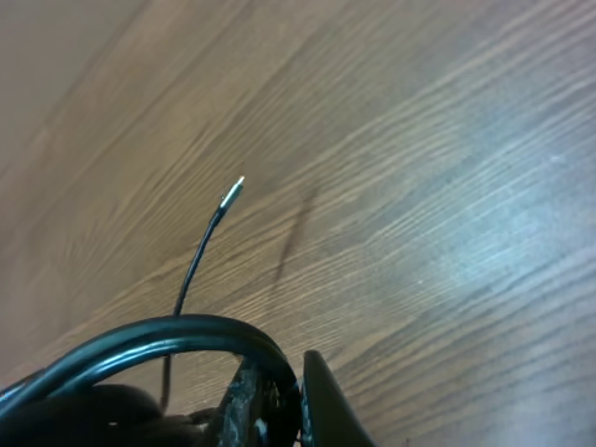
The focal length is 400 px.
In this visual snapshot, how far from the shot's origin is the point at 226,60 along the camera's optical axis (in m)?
0.46

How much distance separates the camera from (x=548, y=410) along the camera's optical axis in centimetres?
25.7

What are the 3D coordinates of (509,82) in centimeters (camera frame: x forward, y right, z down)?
(29.2, 15.5, -10.3)

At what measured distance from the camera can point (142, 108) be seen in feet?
1.78

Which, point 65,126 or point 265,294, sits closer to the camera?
point 265,294

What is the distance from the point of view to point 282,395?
6.9cm

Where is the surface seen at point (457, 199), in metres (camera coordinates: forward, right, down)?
(0.303, 0.121, -0.018)

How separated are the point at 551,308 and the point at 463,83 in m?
0.17

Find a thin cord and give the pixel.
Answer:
[231,193]

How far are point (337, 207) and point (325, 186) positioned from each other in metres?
0.02

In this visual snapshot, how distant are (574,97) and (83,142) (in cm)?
62.4

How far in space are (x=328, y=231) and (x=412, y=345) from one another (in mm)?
118

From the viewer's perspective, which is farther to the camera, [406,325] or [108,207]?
[108,207]

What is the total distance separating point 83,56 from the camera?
620mm

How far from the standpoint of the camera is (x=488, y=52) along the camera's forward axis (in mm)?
302

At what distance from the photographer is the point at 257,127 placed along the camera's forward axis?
0.42 meters

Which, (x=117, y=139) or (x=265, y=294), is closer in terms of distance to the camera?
(x=265, y=294)

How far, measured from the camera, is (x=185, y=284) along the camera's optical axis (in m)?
0.45
